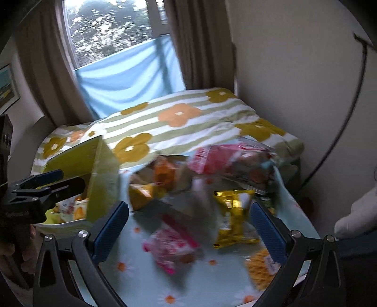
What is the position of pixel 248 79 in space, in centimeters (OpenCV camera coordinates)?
(45.5, -61.7, 91.3)

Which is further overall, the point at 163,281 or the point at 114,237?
the point at 163,281

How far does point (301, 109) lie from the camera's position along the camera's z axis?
0.511 meters

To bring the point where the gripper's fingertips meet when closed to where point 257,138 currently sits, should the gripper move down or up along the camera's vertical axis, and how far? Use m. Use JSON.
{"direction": "up", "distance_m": 0.126}

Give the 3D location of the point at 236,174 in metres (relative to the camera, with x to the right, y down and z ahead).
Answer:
(0.097, 0.028, 0.281)

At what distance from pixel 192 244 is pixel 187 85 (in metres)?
1.198

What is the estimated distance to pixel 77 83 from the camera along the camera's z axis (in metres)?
0.900

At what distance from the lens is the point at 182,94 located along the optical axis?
990 millimetres

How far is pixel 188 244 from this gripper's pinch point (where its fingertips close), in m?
0.136

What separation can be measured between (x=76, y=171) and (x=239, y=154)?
46.4cm

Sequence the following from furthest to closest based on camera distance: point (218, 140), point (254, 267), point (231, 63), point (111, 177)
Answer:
point (231, 63), point (218, 140), point (111, 177), point (254, 267)

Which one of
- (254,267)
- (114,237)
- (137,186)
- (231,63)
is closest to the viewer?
(114,237)

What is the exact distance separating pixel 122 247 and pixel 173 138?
544 mm

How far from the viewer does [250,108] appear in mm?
753

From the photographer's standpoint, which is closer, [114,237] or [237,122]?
[114,237]

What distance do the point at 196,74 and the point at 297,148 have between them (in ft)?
3.307

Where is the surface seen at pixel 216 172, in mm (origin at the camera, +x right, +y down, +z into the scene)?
(55, 23, 283)

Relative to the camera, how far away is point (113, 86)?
107.5cm

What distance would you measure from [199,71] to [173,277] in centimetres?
132.9

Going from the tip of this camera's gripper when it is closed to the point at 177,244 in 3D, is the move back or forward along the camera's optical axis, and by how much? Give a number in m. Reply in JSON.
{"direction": "forward", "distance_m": 0.083}

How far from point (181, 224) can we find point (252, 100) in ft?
3.401

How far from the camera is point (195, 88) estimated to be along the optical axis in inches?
44.59

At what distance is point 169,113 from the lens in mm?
846

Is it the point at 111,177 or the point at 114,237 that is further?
the point at 111,177

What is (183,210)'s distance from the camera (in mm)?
273

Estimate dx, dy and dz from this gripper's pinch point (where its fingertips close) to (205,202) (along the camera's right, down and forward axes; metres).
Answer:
(0.034, 0.046, 0.149)

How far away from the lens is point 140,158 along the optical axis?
640 millimetres
